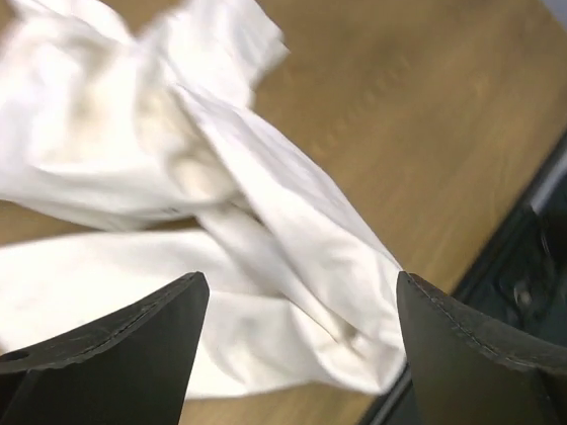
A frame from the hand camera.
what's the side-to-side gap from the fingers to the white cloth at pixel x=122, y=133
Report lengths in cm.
left: 12.2 cm

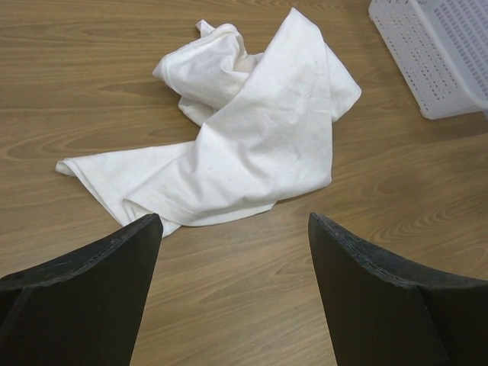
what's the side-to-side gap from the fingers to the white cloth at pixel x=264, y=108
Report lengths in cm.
right: 2.8 cm

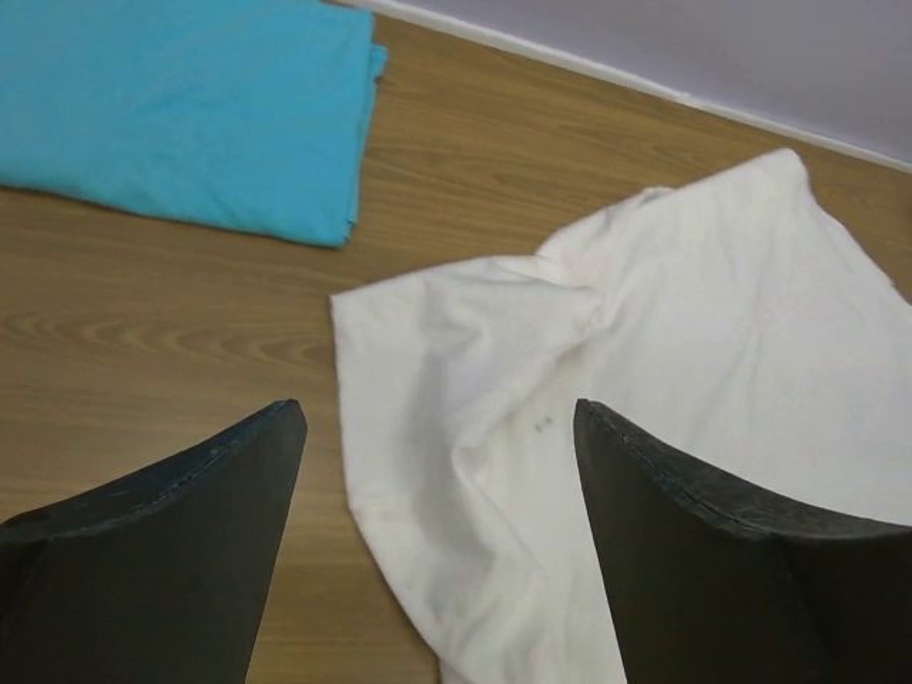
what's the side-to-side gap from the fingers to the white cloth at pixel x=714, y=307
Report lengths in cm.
right: 23.1 cm

